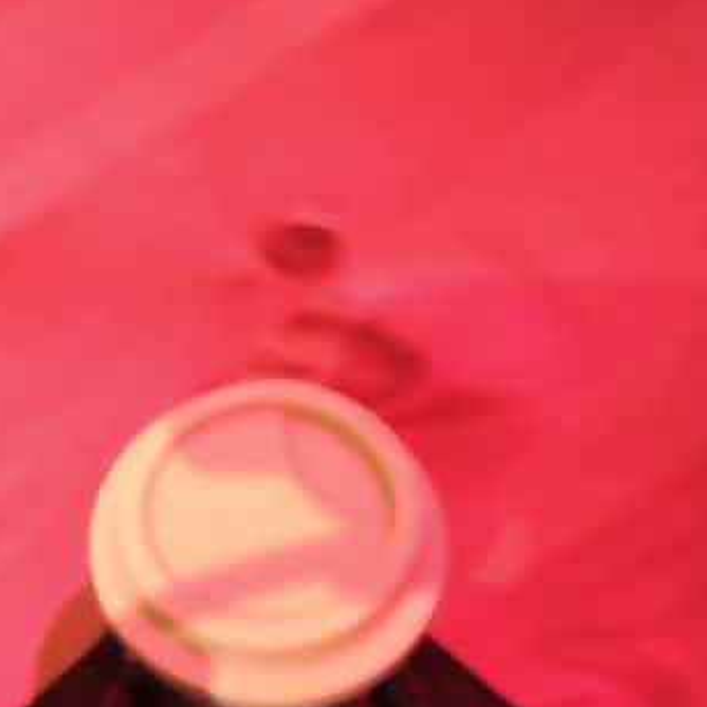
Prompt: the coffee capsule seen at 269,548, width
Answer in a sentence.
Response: The coffee capsule seen at 269,548 has a width of 34 millimeters.

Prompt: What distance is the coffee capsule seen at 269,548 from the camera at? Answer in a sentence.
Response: Measured from the camera, the coffee capsule seen at 269,548 is 102 millimeters away.

